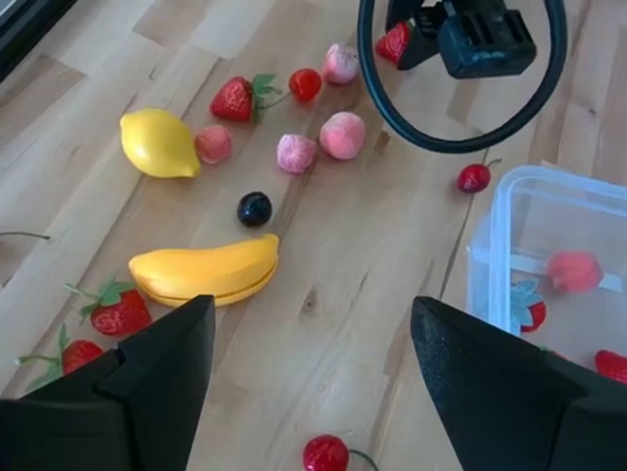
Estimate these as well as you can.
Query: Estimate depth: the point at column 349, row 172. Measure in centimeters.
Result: 32.8
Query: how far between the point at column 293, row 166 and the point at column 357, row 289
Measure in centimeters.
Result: 9.8
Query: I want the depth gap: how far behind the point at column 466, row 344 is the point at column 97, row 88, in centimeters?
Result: 22.5
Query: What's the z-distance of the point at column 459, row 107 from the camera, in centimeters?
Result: 37.0
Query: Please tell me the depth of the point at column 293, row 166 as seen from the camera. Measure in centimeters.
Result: 30.6
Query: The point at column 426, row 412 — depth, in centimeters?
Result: 27.8
